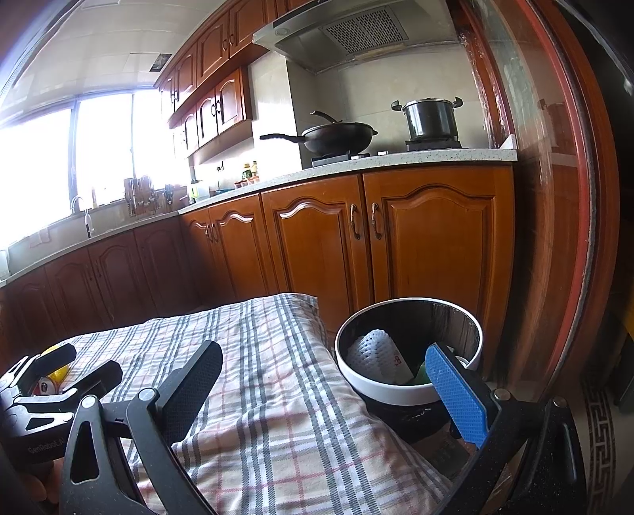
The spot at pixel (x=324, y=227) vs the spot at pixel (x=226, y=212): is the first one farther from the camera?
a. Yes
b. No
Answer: b
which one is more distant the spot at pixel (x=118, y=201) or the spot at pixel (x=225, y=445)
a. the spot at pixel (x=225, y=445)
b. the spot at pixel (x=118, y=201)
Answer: b
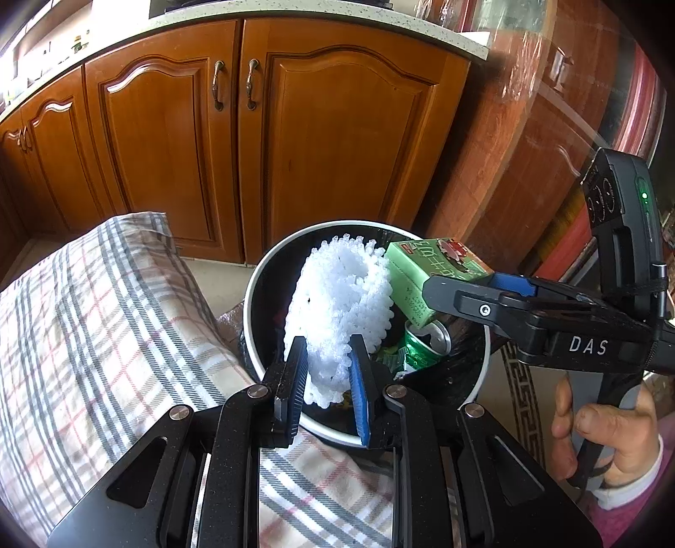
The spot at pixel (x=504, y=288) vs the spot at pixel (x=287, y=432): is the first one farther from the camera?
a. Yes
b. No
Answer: a
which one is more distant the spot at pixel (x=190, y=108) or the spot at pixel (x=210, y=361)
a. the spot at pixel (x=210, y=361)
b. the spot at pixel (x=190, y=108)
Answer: b
